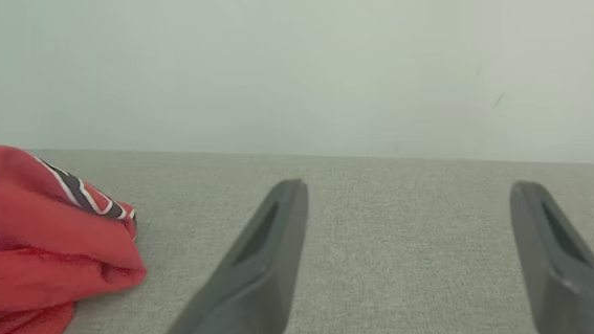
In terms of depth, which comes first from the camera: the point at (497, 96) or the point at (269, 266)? The point at (269, 266).
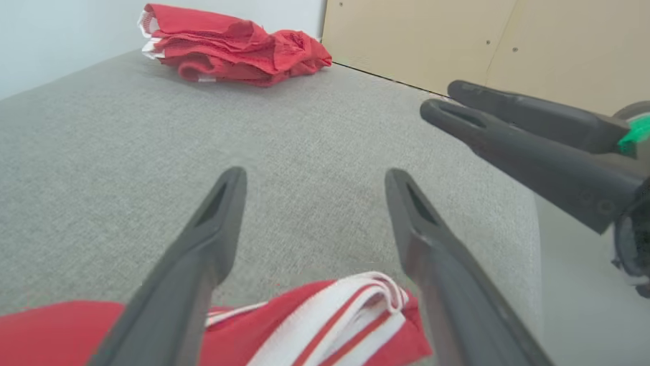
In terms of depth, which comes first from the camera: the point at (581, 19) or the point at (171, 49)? The point at (171, 49).
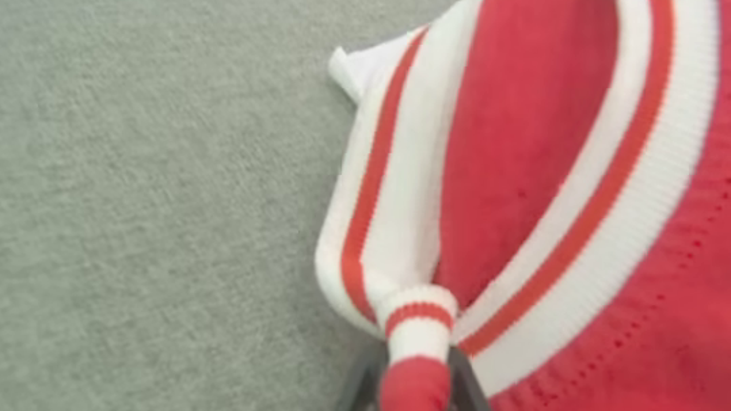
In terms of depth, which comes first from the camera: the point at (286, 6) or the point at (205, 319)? The point at (205, 319).
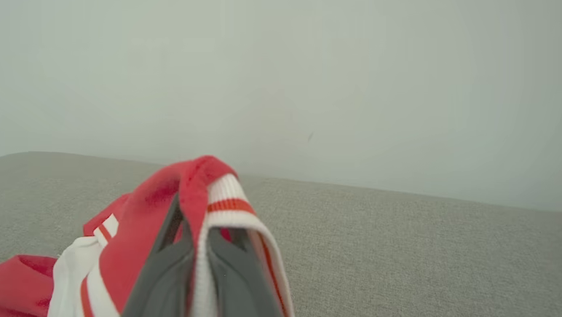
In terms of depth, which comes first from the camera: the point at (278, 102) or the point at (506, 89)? The point at (506, 89).
